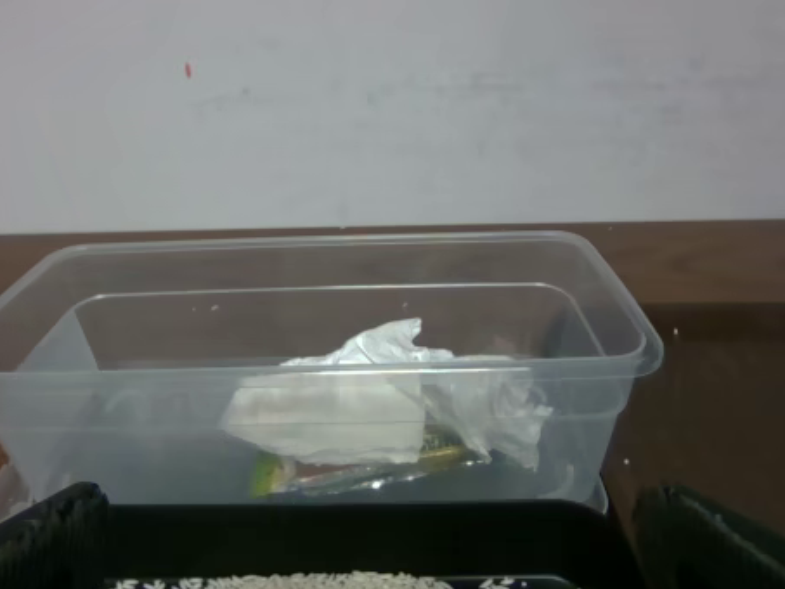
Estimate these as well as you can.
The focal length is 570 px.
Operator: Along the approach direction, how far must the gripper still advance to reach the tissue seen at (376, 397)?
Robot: 0.132 m
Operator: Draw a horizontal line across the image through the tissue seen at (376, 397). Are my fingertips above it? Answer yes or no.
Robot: No
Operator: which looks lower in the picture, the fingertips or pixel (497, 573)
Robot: Pixel (497, 573)
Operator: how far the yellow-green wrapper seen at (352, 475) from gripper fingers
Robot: 0.178 m
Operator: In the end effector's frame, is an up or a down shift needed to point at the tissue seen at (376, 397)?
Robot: Down
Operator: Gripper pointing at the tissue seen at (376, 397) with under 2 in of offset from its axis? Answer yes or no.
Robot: No
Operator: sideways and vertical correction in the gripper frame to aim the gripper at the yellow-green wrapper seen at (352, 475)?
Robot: Left: 0.009 m; down: 0.115 m
